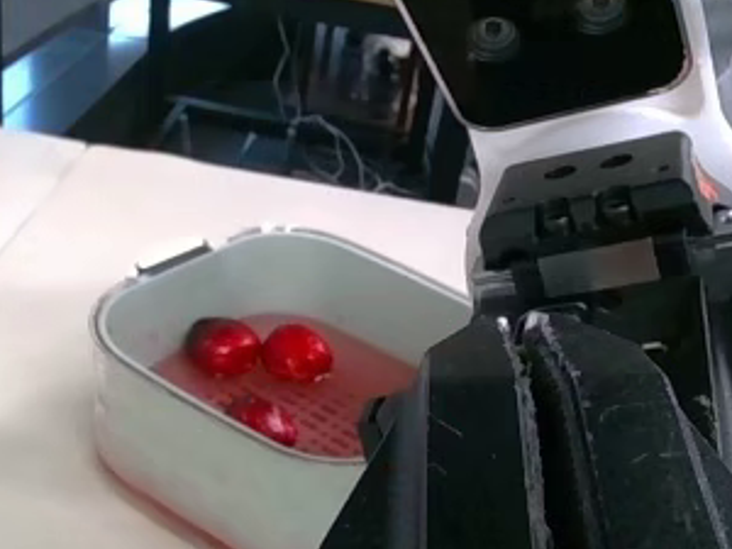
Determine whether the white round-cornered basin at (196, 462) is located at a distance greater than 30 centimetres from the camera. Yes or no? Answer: yes
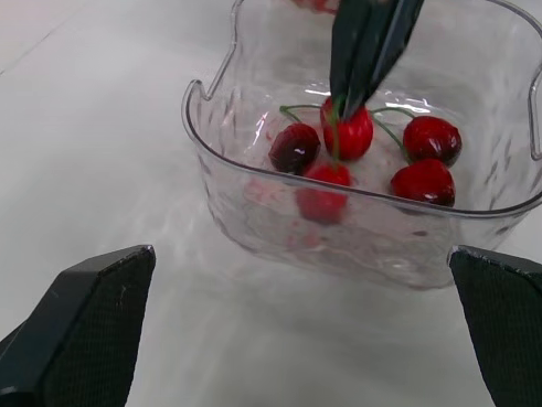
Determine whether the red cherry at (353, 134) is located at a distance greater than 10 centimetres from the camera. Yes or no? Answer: yes
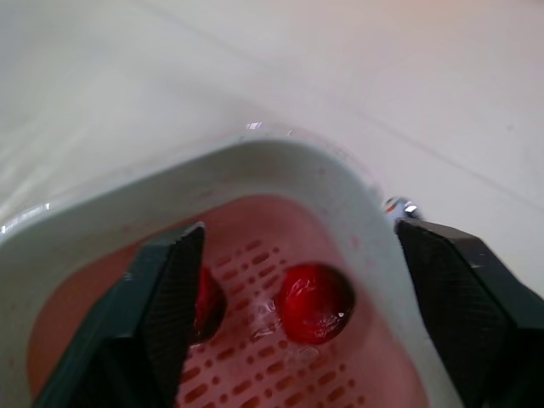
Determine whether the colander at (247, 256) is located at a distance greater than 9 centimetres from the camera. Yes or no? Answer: yes
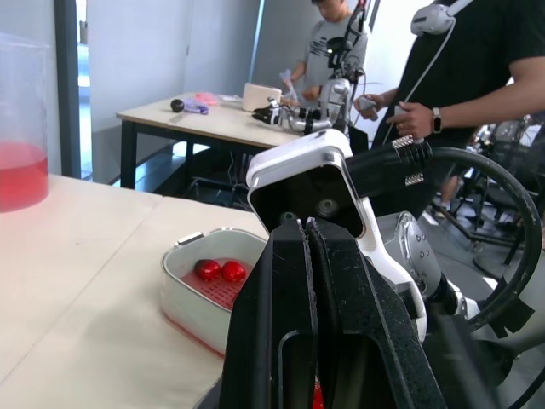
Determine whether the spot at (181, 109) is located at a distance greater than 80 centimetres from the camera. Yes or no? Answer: yes
